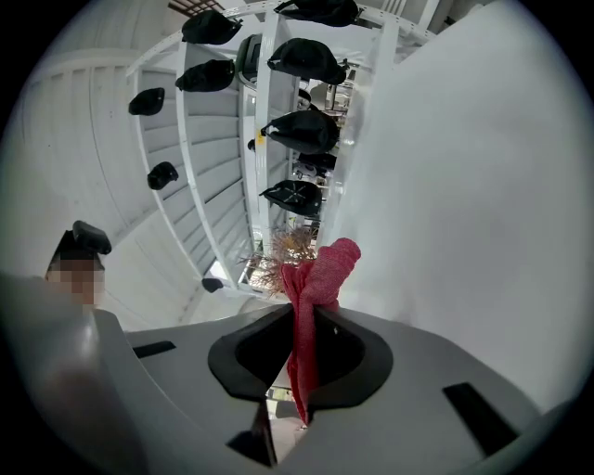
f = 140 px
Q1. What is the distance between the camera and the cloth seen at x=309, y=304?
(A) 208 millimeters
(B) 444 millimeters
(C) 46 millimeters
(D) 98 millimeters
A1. D

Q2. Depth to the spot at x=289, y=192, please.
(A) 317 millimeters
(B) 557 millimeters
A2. B

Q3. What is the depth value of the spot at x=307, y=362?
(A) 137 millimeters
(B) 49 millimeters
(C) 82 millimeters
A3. C

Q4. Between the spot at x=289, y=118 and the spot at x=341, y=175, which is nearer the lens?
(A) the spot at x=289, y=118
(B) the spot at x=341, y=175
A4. A

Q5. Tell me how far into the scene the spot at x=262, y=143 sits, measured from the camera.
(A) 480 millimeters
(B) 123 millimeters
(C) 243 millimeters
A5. A

